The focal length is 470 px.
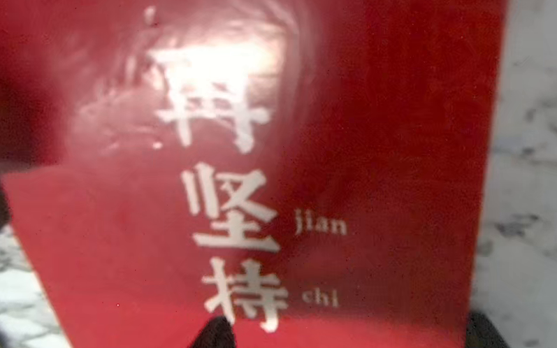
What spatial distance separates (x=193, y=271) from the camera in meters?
0.103

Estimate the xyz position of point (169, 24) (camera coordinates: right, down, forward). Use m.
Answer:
(-0.016, -0.021, 0.071)

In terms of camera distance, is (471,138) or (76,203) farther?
(76,203)

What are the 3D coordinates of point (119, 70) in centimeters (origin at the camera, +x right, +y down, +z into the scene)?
(-2.5, -1.6, 7.9)

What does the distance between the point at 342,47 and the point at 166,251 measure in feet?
0.184

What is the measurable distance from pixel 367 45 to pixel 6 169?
74 millimetres

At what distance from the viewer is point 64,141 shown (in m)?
0.091

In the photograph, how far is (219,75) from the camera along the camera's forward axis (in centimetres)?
7.4

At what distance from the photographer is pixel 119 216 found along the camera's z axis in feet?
0.325

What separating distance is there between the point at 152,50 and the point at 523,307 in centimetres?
7.9

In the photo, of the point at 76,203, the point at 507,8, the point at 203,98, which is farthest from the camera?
the point at 76,203

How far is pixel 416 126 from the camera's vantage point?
0.230ft

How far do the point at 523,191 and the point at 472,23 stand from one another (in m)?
0.029

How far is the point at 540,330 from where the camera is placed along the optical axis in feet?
0.295

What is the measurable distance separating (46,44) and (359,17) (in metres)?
0.051

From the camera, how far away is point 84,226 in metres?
0.104

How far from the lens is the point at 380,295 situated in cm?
9.4

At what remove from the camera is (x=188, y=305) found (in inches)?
4.35

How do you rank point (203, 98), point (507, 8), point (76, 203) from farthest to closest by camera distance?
point (76, 203), point (203, 98), point (507, 8)

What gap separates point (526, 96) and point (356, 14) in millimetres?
27

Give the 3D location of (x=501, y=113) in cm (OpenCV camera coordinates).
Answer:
(3.3, -0.8, 6.5)

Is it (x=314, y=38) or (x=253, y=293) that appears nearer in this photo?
(x=314, y=38)

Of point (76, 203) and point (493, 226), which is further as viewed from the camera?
point (76, 203)
